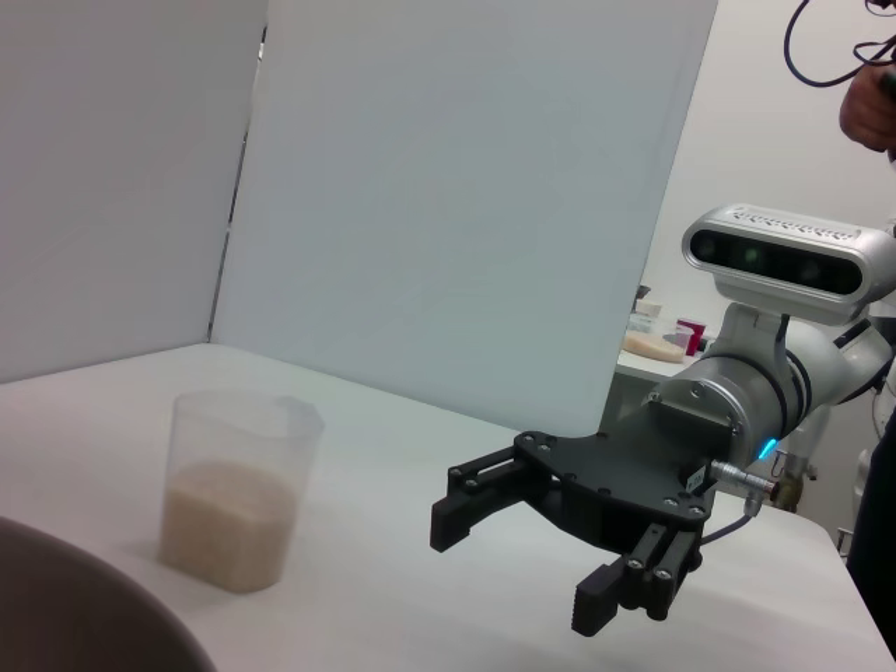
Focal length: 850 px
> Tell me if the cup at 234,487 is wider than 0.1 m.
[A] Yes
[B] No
B
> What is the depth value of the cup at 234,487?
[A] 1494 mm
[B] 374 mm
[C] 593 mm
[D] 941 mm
B
